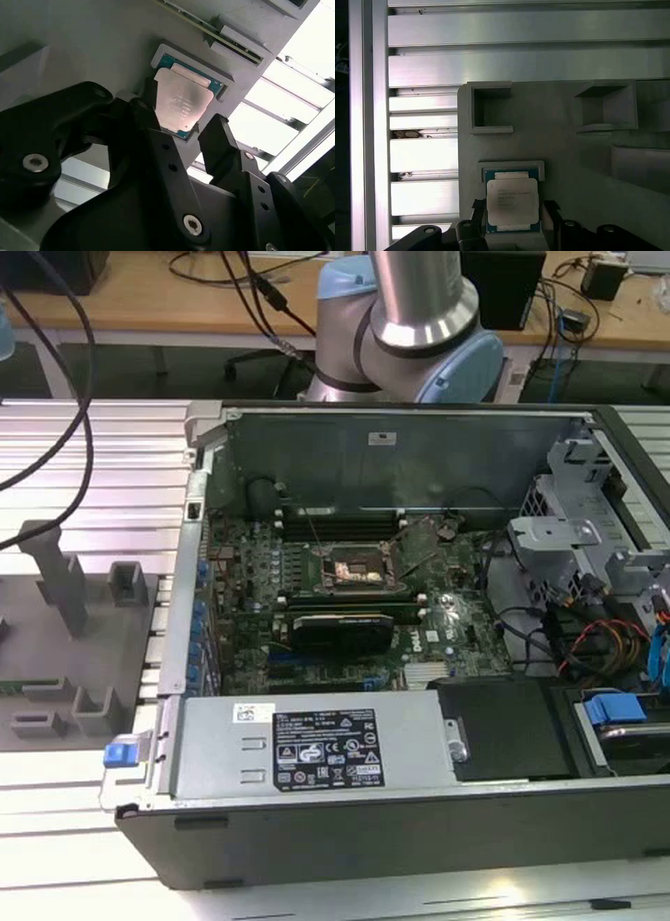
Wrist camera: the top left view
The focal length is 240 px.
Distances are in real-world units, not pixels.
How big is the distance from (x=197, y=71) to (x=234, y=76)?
3.0 cm

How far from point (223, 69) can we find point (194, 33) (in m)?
0.03

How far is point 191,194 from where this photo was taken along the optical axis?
0.07m

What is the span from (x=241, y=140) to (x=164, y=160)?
149mm

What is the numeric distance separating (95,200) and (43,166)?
0.65 inches

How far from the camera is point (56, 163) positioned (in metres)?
0.07

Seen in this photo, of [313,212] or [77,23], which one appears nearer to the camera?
[313,212]

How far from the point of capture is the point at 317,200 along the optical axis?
149.7cm

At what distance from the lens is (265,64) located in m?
0.17

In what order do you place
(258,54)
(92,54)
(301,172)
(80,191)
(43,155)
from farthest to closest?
(80,191) → (301,172) → (92,54) → (258,54) → (43,155)

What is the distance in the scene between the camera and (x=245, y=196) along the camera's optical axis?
0.09 m

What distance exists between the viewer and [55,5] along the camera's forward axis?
0.15m

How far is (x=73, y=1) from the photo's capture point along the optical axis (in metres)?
0.15

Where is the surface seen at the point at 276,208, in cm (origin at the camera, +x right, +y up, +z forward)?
(4.5, -3.4, 10.0)

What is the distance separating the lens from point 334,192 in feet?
4.02

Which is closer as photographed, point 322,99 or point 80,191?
point 322,99

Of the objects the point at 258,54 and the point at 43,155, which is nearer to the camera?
the point at 43,155

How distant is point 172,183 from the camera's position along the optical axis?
0.07m

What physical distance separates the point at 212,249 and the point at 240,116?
5.82 inches

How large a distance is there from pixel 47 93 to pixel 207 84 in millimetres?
123

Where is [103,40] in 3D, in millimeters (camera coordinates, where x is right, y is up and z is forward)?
(-43, 58, 162)

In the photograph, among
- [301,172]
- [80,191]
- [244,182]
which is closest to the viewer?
[244,182]

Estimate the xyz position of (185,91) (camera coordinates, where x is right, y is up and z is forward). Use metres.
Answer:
(0.013, 0.024, 0.166)
